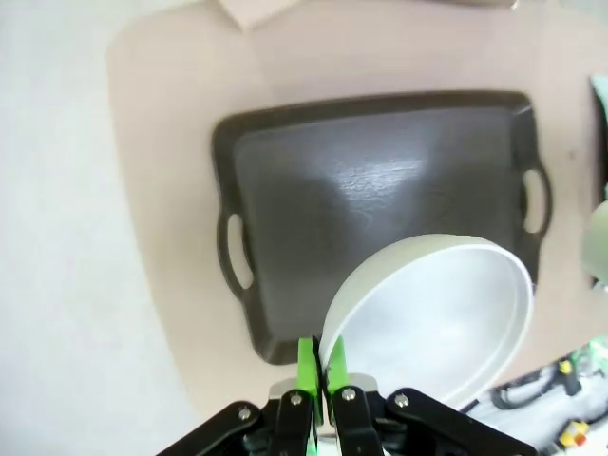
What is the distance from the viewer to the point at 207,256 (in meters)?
0.379

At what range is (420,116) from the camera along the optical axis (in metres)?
0.384

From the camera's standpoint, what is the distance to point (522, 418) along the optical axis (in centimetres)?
78.0

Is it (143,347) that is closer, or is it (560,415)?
(143,347)

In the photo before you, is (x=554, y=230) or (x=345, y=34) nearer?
(x=345, y=34)

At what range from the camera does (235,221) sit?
375mm

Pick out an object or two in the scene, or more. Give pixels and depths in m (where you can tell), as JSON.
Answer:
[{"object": "white bowl", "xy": [431, 319]}, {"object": "bare tray", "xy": [370, 199], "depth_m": 0.396}]

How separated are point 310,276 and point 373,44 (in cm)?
28.9

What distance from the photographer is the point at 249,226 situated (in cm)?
37.9

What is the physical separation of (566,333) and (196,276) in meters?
0.705

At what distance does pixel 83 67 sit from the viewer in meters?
0.308

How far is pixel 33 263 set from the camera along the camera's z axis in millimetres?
344

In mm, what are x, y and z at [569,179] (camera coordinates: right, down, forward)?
(462, -96, 454)

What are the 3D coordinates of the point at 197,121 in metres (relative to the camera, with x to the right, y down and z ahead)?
(-0.108, -0.122, 0.344)

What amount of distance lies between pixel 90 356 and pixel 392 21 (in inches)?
22.66

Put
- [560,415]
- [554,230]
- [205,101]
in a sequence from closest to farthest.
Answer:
[205,101] < [554,230] < [560,415]

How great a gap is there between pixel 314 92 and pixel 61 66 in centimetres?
30.5

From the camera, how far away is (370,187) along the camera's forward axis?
39.2 cm
